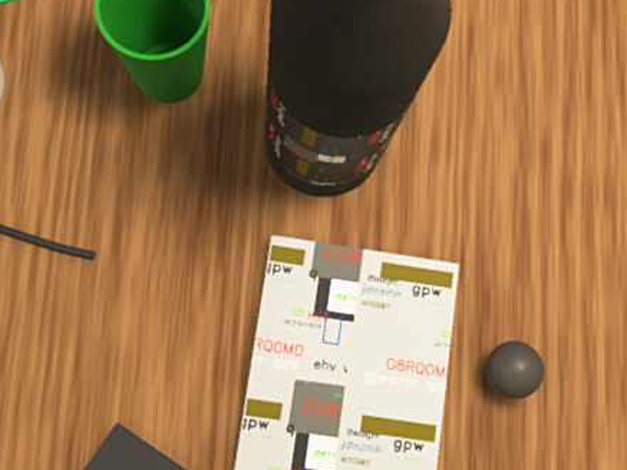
Straight-line distance, the ball at <514, 370> to point <108, 16>? Tell me briefly. Answer: The estimated distance from point <108, 16> to the ball at <514, 370> is 35.3 centimeters.
Where along the depth axis is the ball at <514, 370>, counting from the camera? Tell me briefly. Answer: The camera sees the ball at <514, 370> at a depth of 58.3 centimeters.
40 centimeters — is point <489, 327> closer than that to the camera? Answer: no
Quick sanity check: point <284, 139> more than 30 centimeters out from the camera? Answer: yes
30 centimeters — is point <355, 449> closer than that to the camera? Answer: no
